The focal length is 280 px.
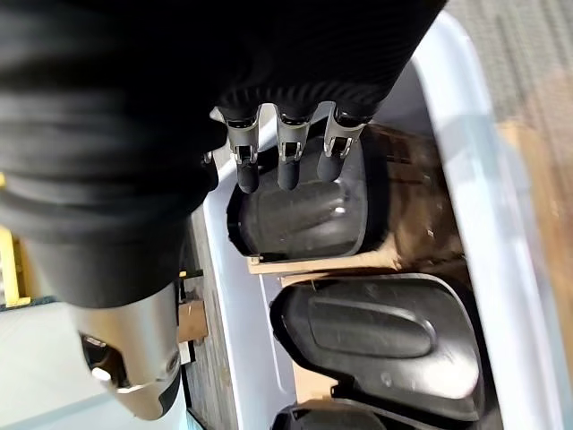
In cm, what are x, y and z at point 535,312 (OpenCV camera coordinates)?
(15.4, 4.9, 16.4)

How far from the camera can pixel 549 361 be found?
16.3cm

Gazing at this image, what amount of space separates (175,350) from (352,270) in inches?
10.01

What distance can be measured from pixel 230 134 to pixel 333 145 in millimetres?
54

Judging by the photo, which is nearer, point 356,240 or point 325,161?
point 325,161

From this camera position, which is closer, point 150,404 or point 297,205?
point 150,404

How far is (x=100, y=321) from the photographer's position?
6.8 centimetres

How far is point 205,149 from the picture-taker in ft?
0.207

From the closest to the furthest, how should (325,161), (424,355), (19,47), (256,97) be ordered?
1. (19,47)
2. (256,97)
3. (325,161)
4. (424,355)

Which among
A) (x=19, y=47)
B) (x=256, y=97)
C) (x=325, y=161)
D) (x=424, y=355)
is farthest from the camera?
(x=424, y=355)

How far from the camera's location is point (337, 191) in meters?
0.297

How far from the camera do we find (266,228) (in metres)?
0.387

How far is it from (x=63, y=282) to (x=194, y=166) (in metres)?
0.038

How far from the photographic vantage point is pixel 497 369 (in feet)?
0.576

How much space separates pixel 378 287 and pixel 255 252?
0.584ft

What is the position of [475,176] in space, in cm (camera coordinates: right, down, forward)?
(12.4, -3.2, 17.3)

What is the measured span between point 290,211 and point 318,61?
287 millimetres

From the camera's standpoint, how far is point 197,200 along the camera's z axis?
0.217 ft

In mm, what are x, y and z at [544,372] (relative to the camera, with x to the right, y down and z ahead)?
(158, 83, 162)

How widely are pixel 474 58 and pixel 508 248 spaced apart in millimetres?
123

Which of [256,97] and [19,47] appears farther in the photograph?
[256,97]

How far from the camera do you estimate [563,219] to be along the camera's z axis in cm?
21.4

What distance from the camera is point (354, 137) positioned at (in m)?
0.142
